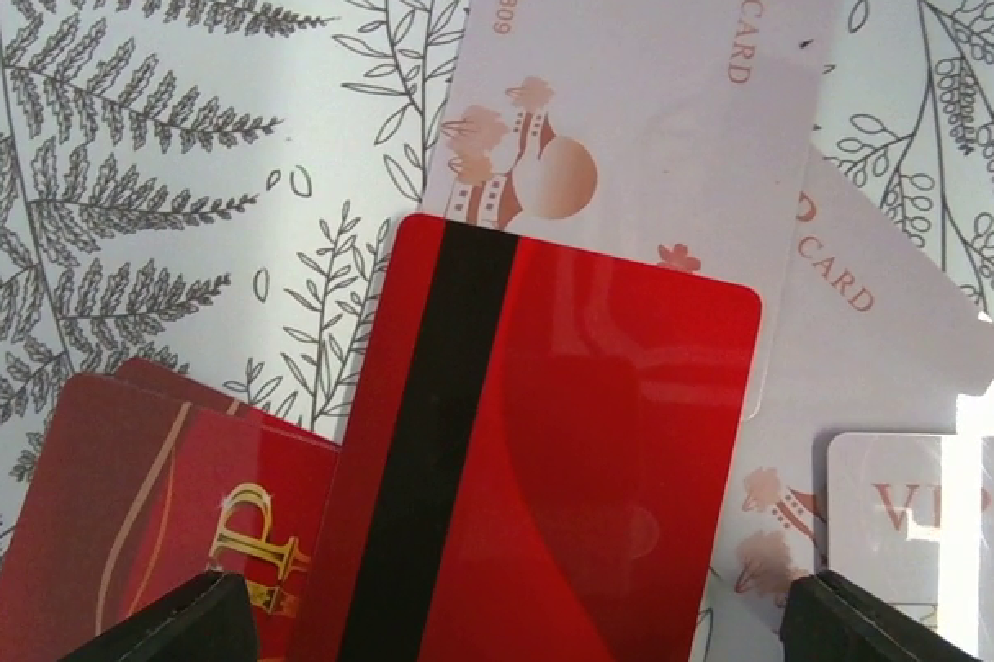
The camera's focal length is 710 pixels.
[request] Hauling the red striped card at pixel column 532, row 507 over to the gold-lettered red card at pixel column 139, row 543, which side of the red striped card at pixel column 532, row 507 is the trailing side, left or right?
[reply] right
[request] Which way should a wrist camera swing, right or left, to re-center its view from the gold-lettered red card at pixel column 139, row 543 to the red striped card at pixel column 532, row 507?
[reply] right
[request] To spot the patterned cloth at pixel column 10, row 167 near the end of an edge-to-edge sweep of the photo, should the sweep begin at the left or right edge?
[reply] right
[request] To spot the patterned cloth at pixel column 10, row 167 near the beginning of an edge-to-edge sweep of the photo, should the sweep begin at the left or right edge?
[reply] left
